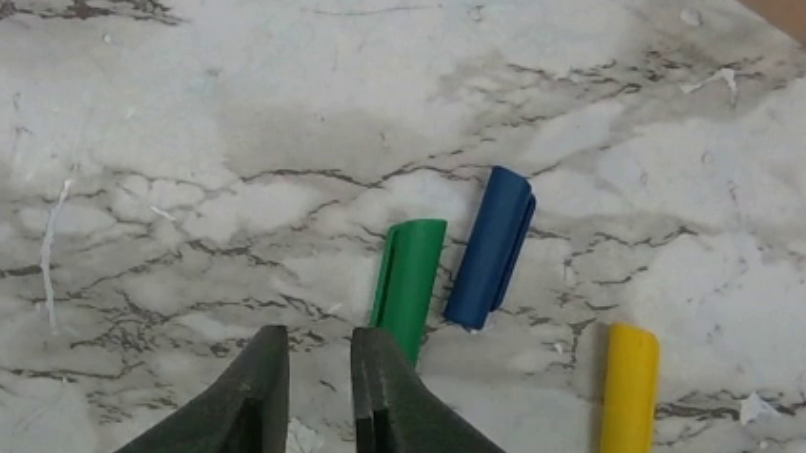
Operator: If someone pokes the right side of the yellow cap at column 633, row 354 from the camera's perspective, does it slide closer or farther with respect to the blue cap at column 507, row 208?
Robot: closer
Operator: To back away from the yellow cap at column 633, row 354, should the gripper move toward the right or left side of the image?
Robot: left
Operator: Would the blue cap at column 507, row 208 survive a crop that discards everything to the left of the gripper?
Robot: yes
